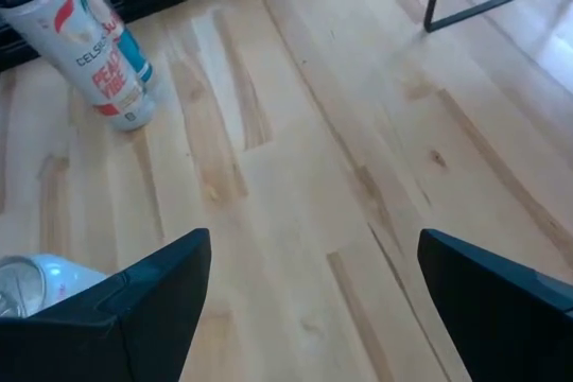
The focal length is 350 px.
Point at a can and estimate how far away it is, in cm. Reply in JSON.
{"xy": [55, 24], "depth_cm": 27.3}
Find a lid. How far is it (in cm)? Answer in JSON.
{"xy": [1, 292], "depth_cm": 18.5}
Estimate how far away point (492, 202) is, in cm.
28.7
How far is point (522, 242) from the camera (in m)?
0.27
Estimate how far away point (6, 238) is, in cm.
34.9
